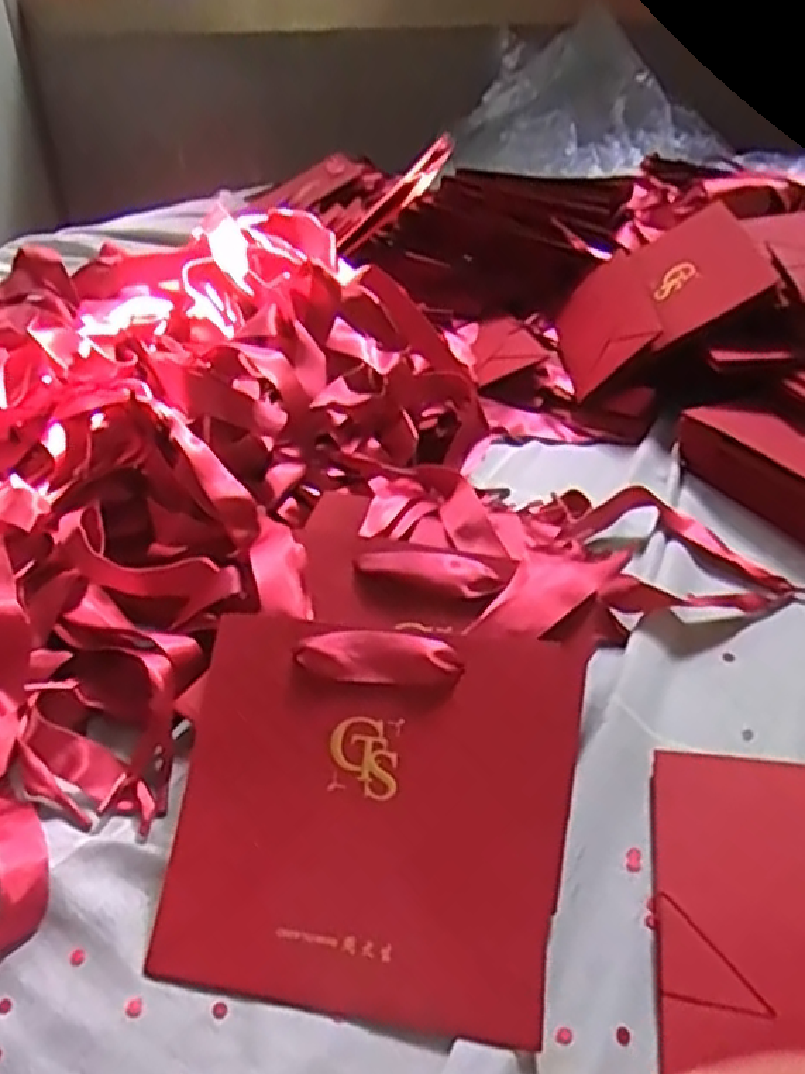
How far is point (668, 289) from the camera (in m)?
0.624
